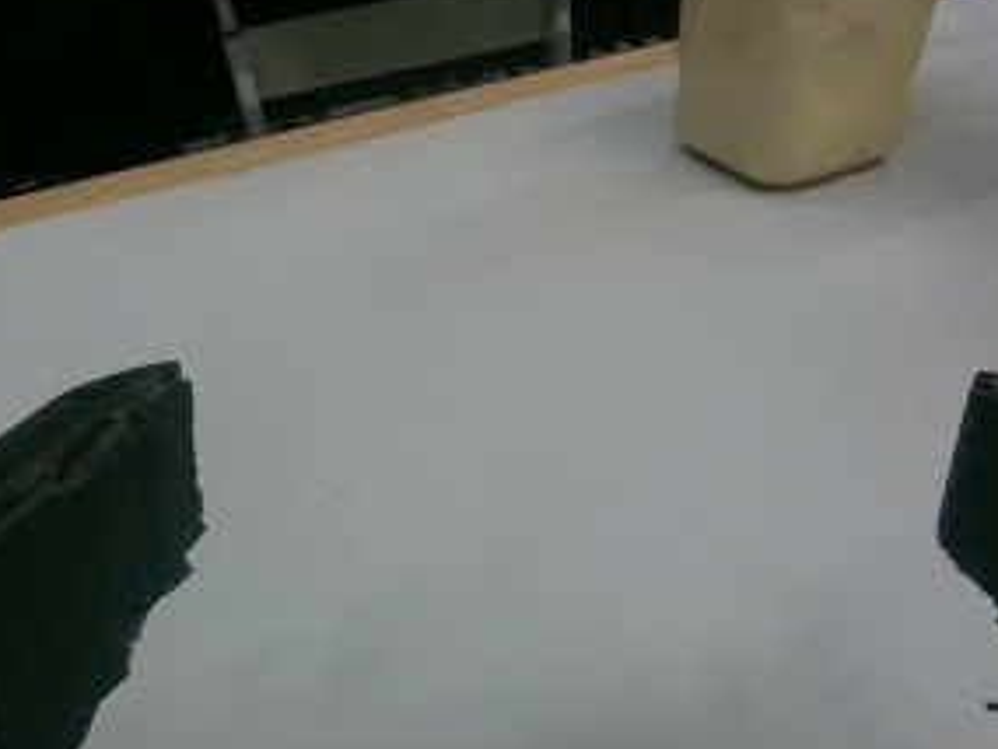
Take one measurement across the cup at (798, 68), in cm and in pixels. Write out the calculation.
True size ≈ 9.7 cm
Edges: (681, 68), (915, 68)
Apparent size = 915 − 681 = 234 px
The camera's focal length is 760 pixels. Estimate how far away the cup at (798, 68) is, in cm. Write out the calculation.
Depth = focal length × true size ÷ apparent size = 760 × 9.7 ÷ 234 = 31.5 cm
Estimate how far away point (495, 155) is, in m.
0.39
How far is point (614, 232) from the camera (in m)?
0.32
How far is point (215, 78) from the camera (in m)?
1.61
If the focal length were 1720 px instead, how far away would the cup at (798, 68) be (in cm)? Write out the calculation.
Depth = focal length × true size ÷ apparent size = 1720 × 9.7 ÷ 234 = 71.3 cm
